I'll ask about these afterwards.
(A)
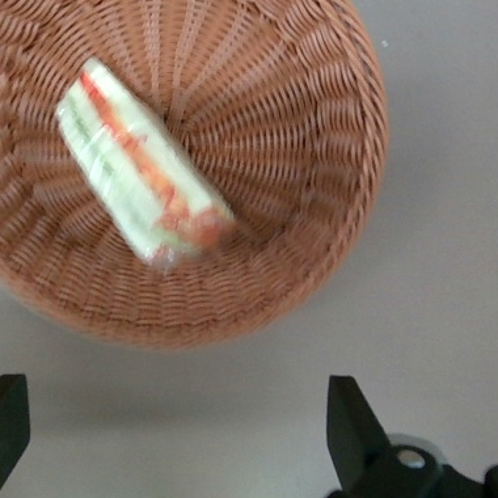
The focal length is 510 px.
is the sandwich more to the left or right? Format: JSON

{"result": "left"}

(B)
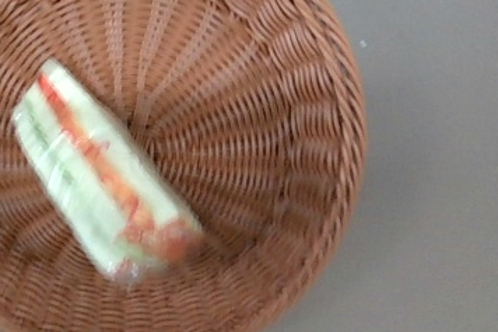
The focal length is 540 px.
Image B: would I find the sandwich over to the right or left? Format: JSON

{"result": "left"}

